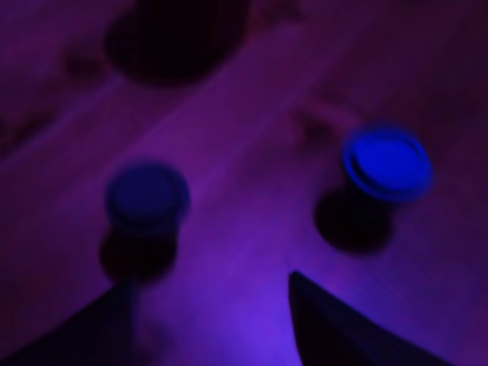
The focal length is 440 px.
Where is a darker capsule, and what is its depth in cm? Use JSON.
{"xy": [147, 197], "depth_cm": 18.4}
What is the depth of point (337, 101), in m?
0.266
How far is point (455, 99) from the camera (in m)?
0.265
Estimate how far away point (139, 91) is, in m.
0.273
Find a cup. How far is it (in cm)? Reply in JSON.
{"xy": [186, 11], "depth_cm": 24.6}
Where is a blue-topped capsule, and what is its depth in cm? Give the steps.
Location: (387, 161)
Edge pixels: (343, 163), (430, 163)
Size in pixels = 430 - 343 = 87 px
True size ~ 3.7 cm
Distance = focal length * true size / size in pixels = 440 * 3.7 / 87 = 18.7 cm
